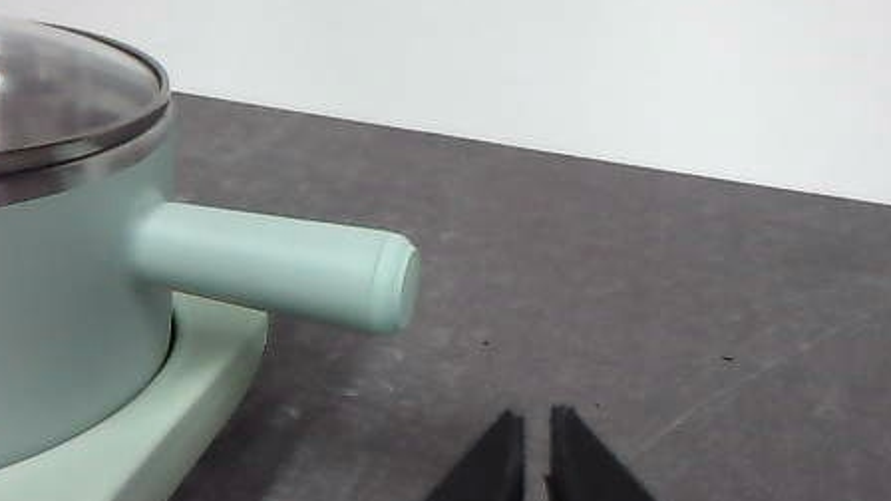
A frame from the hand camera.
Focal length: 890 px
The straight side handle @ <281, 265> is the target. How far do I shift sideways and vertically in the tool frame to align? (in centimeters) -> 7.4 cm left / 3.3 cm down
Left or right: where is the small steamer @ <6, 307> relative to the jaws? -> left
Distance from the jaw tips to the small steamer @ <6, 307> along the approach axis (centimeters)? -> 10.9 cm
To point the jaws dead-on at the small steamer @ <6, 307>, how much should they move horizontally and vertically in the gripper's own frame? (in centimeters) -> 13.9 cm left / 3.4 cm down
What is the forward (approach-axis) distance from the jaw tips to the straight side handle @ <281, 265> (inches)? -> 5.3 in
